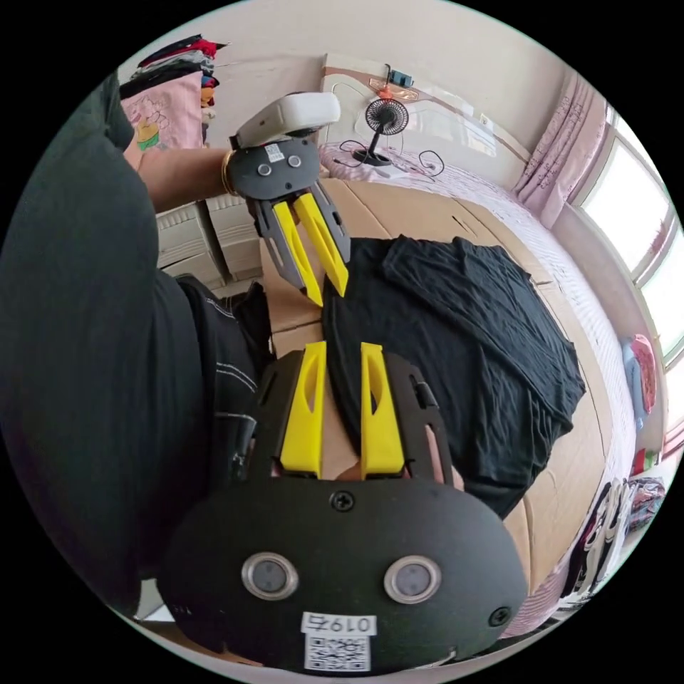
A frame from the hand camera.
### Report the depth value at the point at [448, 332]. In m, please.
0.335 m.

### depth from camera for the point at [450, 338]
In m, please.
0.329 m.

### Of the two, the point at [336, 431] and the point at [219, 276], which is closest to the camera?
The point at [336, 431].

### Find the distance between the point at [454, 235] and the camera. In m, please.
0.575 m.

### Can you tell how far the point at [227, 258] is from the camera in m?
1.106 m.

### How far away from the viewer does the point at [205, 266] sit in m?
1.085 m.

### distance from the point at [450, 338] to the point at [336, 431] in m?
0.249 m.

